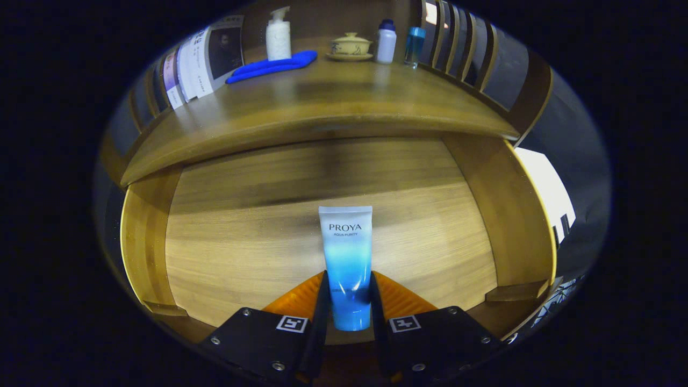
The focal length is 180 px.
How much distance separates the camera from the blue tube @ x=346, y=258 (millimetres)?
123 millimetres
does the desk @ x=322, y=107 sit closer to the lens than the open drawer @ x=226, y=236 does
yes
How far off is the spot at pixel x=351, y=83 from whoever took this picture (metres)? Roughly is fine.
0.15 metres
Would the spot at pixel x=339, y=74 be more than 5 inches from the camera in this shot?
yes
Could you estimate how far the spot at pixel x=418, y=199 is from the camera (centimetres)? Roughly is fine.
21 centimetres
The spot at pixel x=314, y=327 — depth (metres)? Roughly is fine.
0.06 metres
